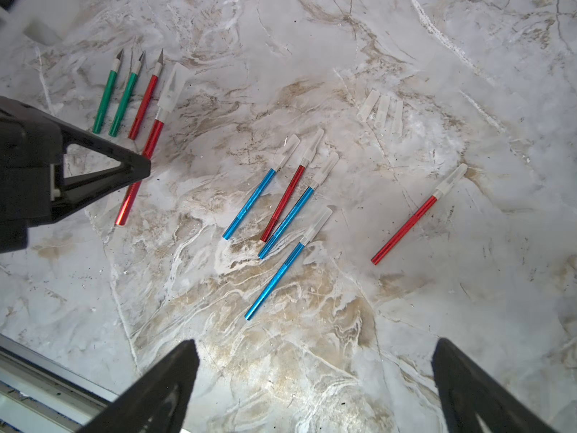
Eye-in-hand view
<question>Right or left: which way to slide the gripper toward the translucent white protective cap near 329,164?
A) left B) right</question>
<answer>B</answer>
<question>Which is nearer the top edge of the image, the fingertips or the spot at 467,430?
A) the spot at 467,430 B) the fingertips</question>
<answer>B</answer>
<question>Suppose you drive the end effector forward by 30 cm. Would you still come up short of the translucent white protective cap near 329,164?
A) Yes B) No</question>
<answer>B</answer>
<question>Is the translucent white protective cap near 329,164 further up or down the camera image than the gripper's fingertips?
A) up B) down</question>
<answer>A</answer>
